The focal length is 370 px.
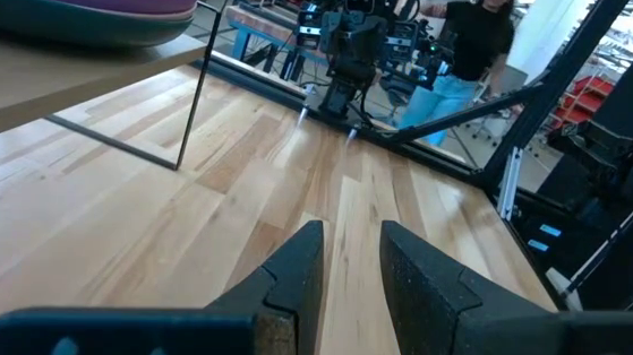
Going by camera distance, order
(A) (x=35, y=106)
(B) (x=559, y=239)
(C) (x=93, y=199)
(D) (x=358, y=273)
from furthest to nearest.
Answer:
1. (B) (x=559, y=239)
2. (D) (x=358, y=273)
3. (C) (x=93, y=199)
4. (A) (x=35, y=106)

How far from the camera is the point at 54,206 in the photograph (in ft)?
1.01

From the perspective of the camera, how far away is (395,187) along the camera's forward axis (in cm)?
61.5

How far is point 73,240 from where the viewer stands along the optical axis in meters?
0.29

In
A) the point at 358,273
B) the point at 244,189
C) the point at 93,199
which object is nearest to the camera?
the point at 93,199

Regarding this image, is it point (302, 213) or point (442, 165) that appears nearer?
point (302, 213)

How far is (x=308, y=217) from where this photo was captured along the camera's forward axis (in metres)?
0.44

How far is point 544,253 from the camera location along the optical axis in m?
0.84

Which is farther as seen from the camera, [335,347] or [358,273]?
[358,273]

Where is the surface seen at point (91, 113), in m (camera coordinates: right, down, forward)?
(-0.275, -0.078, 0.449)

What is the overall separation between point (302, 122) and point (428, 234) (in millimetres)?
331

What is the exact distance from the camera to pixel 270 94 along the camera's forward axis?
0.76 meters

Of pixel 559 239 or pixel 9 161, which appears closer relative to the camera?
pixel 9 161

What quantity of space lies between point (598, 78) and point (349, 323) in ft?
9.86

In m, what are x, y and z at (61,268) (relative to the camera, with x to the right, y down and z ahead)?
(-0.182, 0.065, 0.263)

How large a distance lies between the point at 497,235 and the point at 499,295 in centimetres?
60.2

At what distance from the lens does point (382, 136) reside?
758mm

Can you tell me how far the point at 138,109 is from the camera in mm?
504

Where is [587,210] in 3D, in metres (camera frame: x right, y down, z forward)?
(0.622, 0.077, 0.824)

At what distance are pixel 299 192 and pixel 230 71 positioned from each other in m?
0.40

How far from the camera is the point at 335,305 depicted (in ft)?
1.09

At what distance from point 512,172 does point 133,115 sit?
0.68 meters

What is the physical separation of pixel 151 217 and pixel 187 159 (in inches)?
4.72
